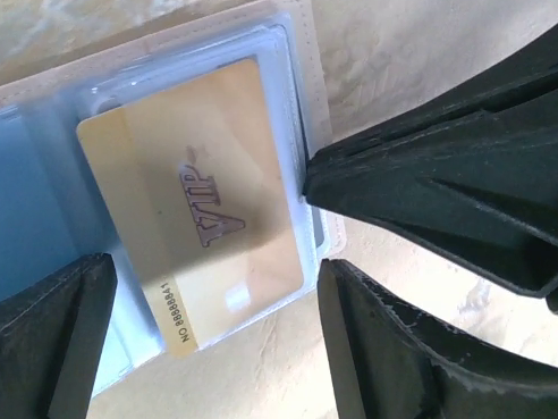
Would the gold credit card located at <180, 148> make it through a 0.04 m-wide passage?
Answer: No
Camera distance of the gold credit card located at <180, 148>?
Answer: 0.140 m
